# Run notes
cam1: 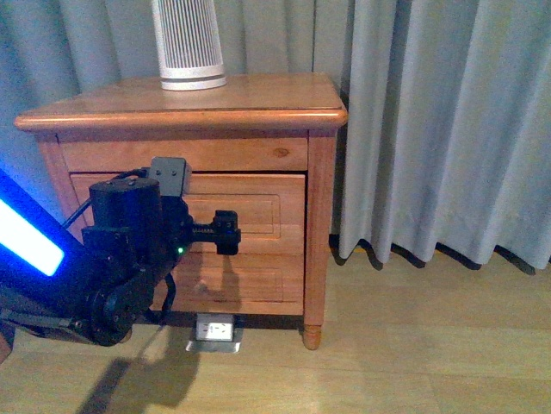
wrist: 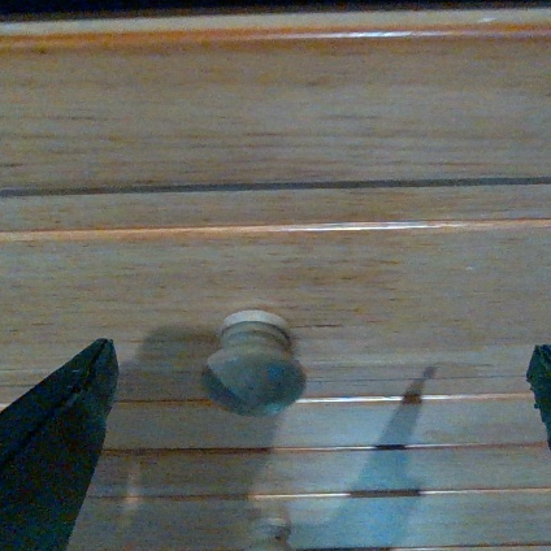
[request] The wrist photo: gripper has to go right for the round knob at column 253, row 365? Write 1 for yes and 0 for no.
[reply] 0
